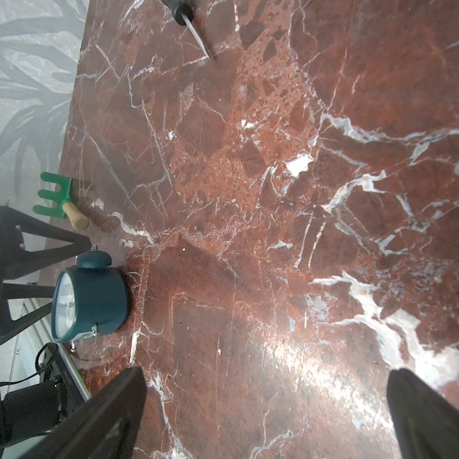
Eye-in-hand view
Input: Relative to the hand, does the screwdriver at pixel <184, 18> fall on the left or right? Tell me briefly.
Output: The screwdriver at pixel <184, 18>? left.
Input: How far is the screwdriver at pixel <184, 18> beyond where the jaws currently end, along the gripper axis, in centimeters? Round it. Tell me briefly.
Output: Still 28 cm.
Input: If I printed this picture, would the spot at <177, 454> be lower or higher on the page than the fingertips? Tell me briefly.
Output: The spot at <177, 454> is lower in the picture.
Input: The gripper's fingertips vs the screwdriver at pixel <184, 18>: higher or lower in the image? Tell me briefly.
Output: In the image, the gripper's fingertips appear lower than the screwdriver at pixel <184, 18>.
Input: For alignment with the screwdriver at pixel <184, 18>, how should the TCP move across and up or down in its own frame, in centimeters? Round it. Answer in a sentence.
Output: Go 9 cm left and 15 cm up.
